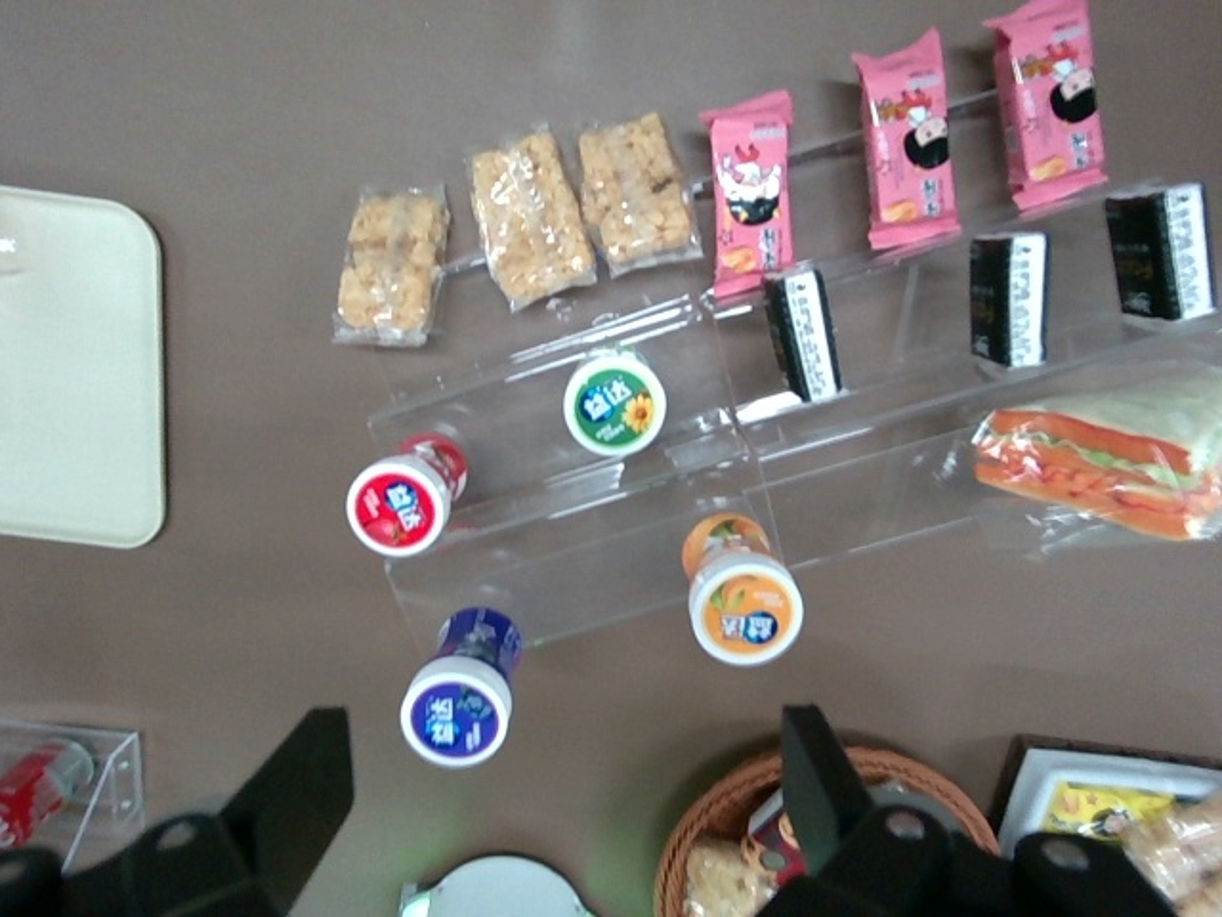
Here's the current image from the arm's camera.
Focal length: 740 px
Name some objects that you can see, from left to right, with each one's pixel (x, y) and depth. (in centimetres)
1. white cutting board: [83, 411], 56.4 cm
2. clear plastic tray: [107, 812], 63.9 cm
3. small round plastic bottle: [400, 505], 40.9 cm
4. clear plastic tray: [474, 323], 55.1 cm
5. clear plastic tray: [524, 465], 57.6 cm
6. clear plastic tray: [560, 575], 59.8 cm
7. brown wicker basket: [724, 810], 62.1 cm
8. small round plastic bottle: [745, 606], 35.7 cm
9. pink snack package: [749, 140], 46.0 cm
10. black rectangular package: [797, 302], 41.0 cm
11. clear plastic tray: [900, 318], 54.9 cm
12. pink snack package: [904, 94], 45.5 cm
13. clear plastic tray: [905, 476], 57.9 cm
14. black rectangular package: [1009, 272], 40.9 cm
15. pink snack package: [1043, 50], 45.1 cm
16. yellow snack package: [1102, 812], 60.9 cm
17. wrapped sandwich: [1146, 457], 33.9 cm
18. black rectangular package: [1158, 234], 41.8 cm

